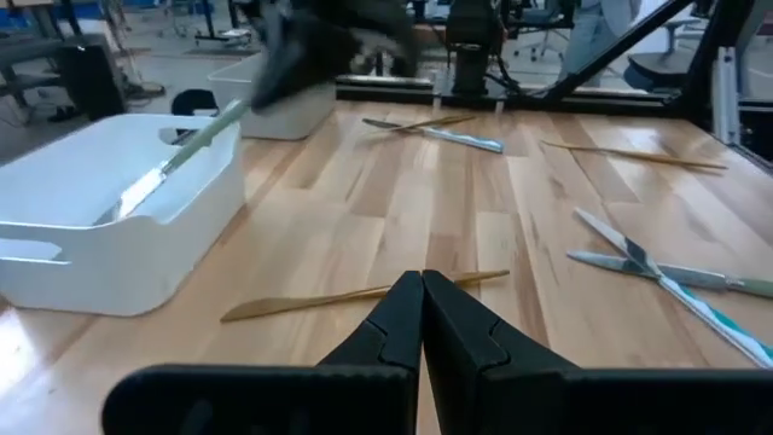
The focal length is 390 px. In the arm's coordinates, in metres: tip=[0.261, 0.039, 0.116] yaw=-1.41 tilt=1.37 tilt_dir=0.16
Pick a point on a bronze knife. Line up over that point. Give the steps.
Bronze knife: at (362, 294)
Where the gripper would land: below the picture
Error right in the picture ~ -0.030 m
Error up in the picture ~ 0.141 m
Picture right, in the arm's axes = (cos(yaw), sin(yaw)) = (cos(-1.41), sin(-1.41)) = (0.160, -0.987)
Picture up, in the arm's axes = (-sin(yaw), cos(yaw)) = (0.987, 0.160)
Move = error right * picture right + error up * picture up = -0.030 * (0.160, -0.987) + 0.141 * (0.987, 0.160) = (0.134, 0.052) m
Target = tip + move = (0.261, 0.039) + (0.134, 0.052) = (0.395, 0.091) m
Length of the move = sqrt(0.134**2 + 0.052**2) = 0.144 m
Lined up already (within 0.02 m)? 0.144 >= 0.02, so no
